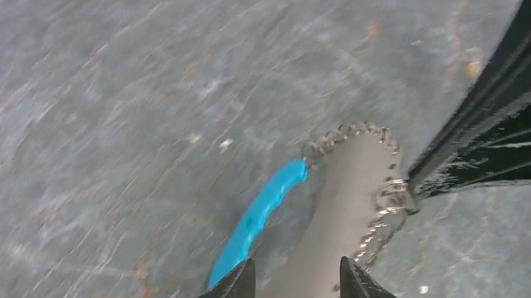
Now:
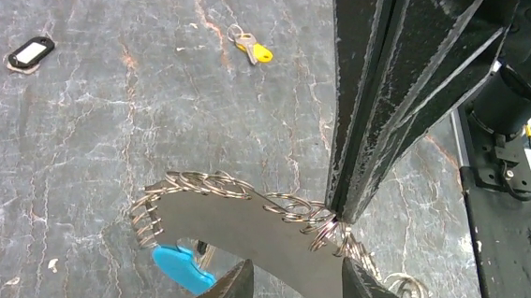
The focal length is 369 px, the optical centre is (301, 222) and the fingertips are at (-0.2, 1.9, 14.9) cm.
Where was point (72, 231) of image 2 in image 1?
[254, 128]
